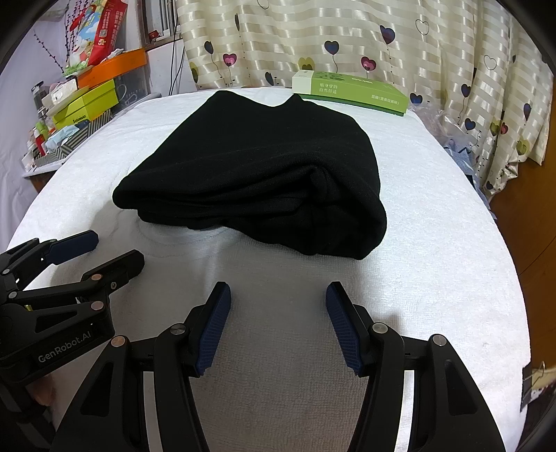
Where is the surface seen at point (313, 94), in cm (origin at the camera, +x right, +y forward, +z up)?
(7.2, 34.9, 27.0)

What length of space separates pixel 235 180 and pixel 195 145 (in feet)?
0.293

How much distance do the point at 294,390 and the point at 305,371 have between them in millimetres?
12

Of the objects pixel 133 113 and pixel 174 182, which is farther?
pixel 133 113

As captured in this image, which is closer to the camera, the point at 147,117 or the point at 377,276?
the point at 377,276

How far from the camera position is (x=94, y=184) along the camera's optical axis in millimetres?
202

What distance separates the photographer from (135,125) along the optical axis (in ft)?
1.070

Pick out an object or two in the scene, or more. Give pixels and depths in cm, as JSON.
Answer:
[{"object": "white-towelled table", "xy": [434, 278], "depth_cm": 12.6}]

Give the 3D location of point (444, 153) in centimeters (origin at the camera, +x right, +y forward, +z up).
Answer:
(27.1, 24.9, 12.9)

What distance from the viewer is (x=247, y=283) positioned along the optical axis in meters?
0.129

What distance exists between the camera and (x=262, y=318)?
4.53 inches

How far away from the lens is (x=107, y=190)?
191mm

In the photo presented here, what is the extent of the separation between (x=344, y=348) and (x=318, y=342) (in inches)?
1.04

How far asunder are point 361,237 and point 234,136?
13.8 cm

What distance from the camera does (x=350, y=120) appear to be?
21.6 centimetres

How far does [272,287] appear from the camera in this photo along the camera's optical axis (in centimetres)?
12.8

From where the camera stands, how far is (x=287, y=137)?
176 millimetres
